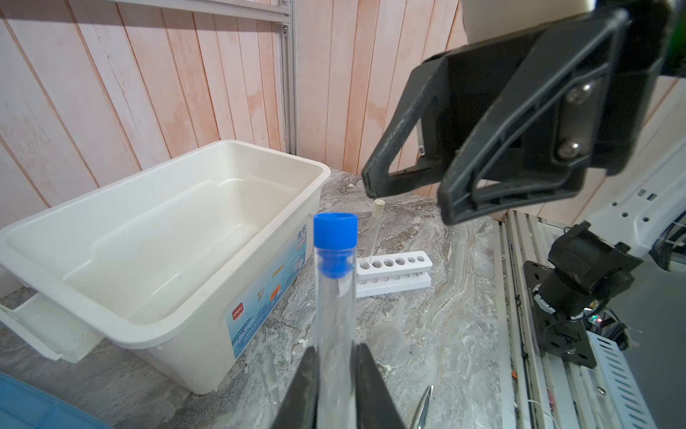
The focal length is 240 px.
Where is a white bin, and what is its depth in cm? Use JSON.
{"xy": [160, 261], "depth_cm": 38.7}
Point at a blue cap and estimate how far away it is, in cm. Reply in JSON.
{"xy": [334, 225], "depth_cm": 7.9}
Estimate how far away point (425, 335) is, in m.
0.372
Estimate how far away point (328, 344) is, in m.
0.085
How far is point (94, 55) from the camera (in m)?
0.390
